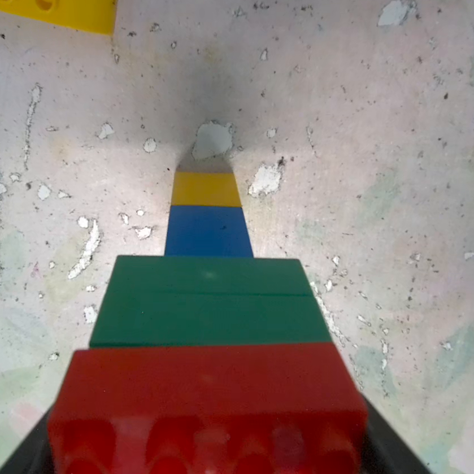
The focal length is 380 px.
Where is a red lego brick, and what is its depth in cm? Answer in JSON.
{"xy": [219, 430], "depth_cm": 6.5}
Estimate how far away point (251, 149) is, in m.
0.202
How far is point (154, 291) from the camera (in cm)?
9.3
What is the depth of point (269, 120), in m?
0.197
